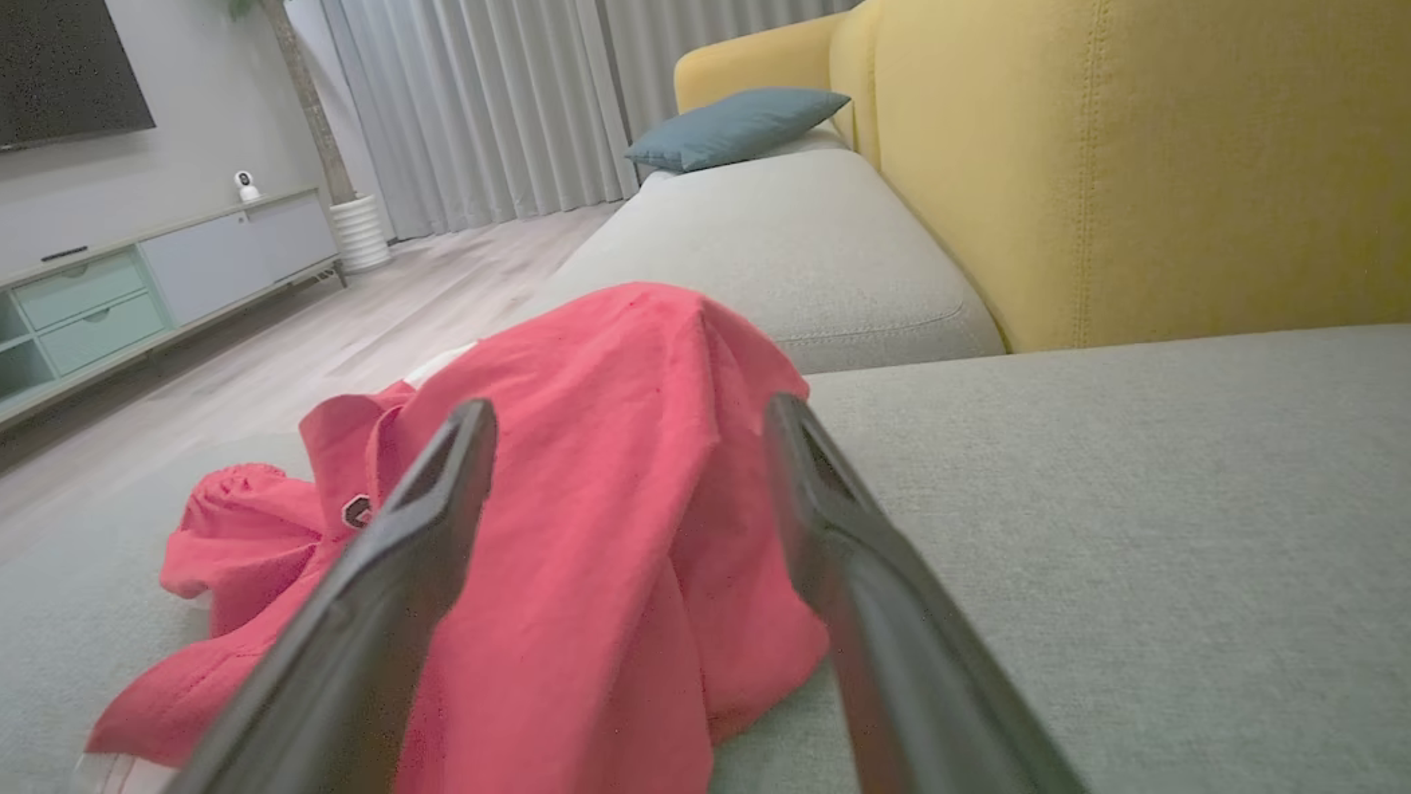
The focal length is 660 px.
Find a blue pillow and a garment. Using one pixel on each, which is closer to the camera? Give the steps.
Blue pillow: pixel (718, 134), depth ~ 164.8 cm
Garment: pixel (628, 635), depth ~ 18.3 cm
Depths: 18.3 < 164.8
Answer: garment
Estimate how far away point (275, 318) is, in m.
2.91
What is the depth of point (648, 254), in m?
0.89
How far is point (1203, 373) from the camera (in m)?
0.35
